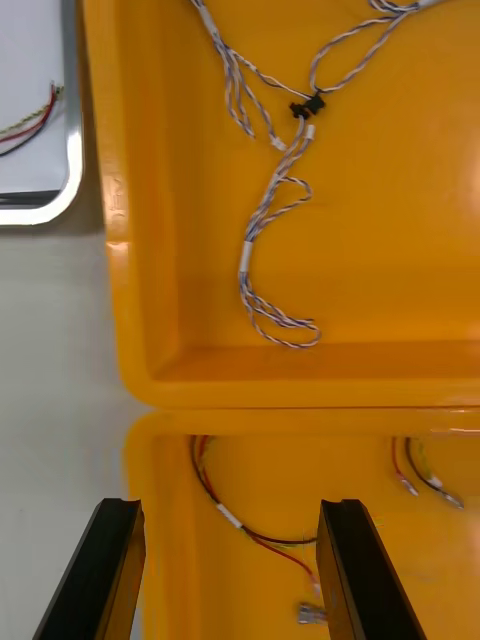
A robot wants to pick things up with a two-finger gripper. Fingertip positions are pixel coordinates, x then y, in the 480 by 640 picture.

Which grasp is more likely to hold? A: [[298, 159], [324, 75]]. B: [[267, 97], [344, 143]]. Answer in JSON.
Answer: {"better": "B", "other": "slips"}

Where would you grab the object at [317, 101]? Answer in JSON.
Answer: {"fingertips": [[268, 141], [352, 88]]}

